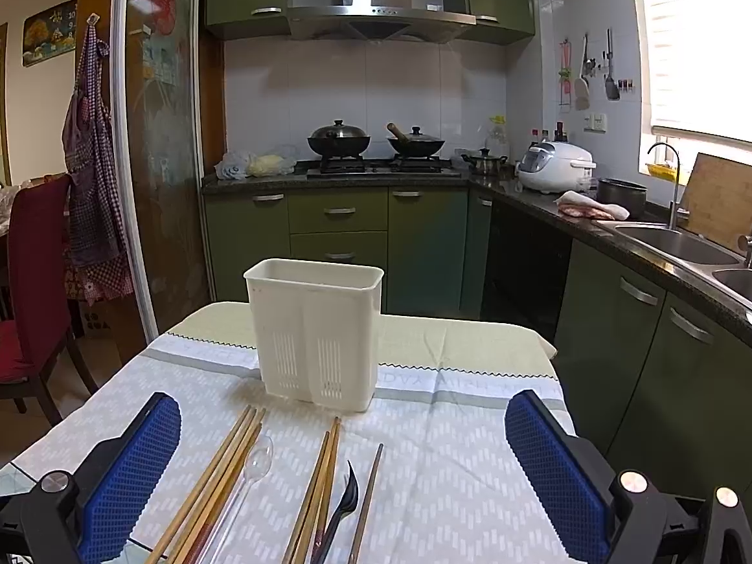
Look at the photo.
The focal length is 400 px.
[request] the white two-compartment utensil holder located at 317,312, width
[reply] 13.8 centimetres
